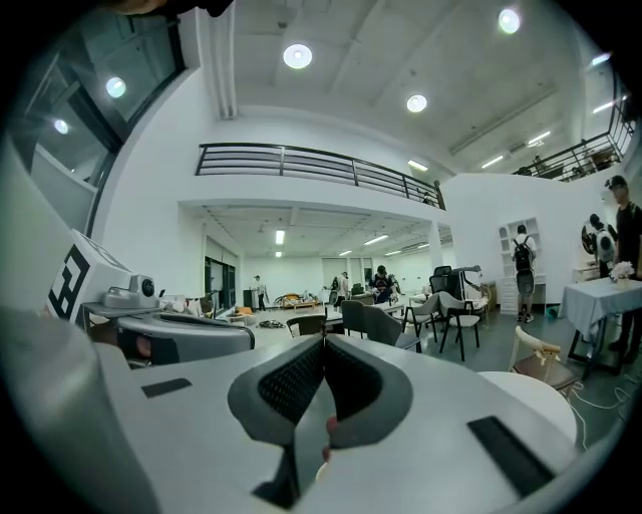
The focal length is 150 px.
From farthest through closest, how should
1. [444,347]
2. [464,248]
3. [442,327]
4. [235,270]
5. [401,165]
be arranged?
[235,270] > [401,165] > [464,248] > [442,327] > [444,347]

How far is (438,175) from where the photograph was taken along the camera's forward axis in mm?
5441

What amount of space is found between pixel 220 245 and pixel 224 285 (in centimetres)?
151.3

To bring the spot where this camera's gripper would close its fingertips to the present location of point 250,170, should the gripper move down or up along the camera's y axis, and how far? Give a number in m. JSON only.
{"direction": "up", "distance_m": 1.780}

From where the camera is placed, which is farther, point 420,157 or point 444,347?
point 420,157

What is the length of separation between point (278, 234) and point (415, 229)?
14.116 ft

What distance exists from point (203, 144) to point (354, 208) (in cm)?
339.2

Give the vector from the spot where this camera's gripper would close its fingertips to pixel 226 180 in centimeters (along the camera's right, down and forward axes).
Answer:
(-158.4, -137.6, 196.4)

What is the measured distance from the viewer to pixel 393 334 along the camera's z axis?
1.189m

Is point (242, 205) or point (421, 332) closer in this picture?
point (421, 332)

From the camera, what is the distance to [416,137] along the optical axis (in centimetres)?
403.1

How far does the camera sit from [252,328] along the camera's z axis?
421.9cm

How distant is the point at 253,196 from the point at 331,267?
5.208 metres

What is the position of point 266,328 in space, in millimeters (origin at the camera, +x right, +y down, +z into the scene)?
(-1730, 2061, 4235)

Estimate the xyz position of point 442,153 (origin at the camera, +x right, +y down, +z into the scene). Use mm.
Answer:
(5052, -4561, 4618)

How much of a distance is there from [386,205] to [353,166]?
1179mm

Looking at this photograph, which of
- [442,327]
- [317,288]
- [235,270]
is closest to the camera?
[442,327]

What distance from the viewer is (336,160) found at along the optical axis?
3.058 meters

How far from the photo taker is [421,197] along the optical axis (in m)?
3.783

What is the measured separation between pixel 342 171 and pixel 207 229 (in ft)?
11.642

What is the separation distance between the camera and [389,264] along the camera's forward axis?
692.0 centimetres

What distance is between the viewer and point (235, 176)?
211.5cm

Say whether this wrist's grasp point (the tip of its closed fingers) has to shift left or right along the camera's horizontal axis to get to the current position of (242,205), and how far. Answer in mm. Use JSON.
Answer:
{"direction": "left", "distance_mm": 1657}

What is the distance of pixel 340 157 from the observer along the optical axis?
3003mm

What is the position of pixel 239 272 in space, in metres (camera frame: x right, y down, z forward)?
(-3.488, 0.484, 5.828)

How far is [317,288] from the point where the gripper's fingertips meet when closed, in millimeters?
6981
